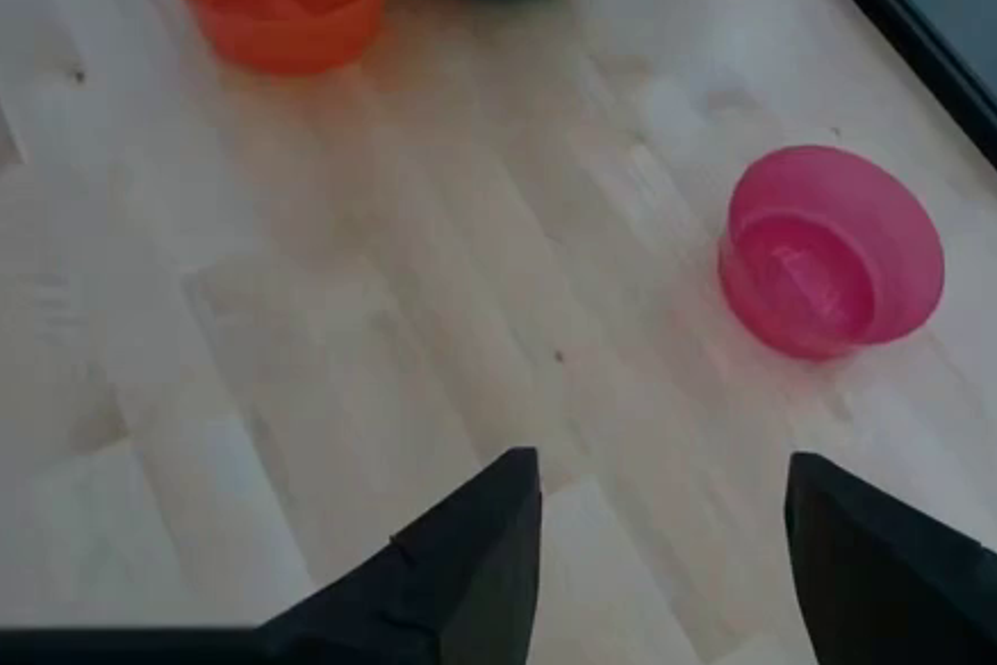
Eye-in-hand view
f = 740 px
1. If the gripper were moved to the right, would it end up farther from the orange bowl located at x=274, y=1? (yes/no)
yes
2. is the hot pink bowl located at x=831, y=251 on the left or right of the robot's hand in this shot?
right
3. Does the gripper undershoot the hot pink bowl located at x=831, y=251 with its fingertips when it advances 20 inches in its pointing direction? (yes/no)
no
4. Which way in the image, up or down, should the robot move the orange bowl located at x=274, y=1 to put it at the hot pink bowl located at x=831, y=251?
down
